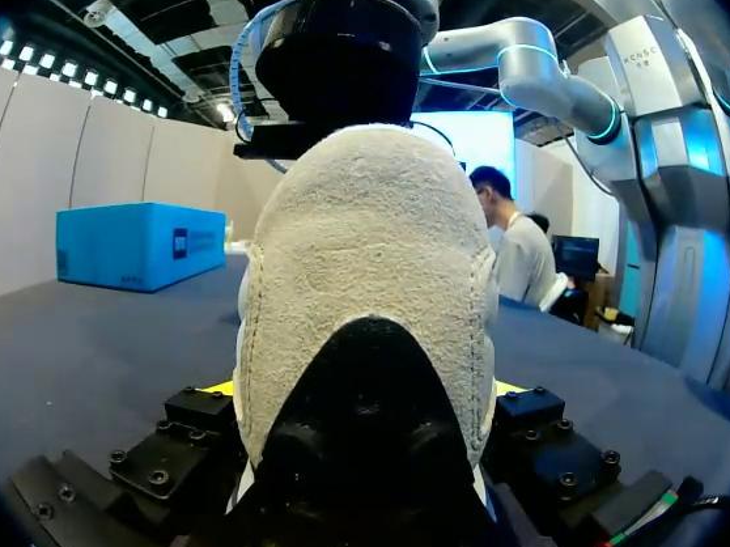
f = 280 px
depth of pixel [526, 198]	211.3 cm
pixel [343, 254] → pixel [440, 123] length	208.7 cm
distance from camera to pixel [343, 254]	6.0 cm
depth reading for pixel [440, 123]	175.5 cm
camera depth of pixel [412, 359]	5.3 cm
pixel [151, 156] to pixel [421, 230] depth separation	166.9 cm
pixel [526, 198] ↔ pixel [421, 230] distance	258.9 cm
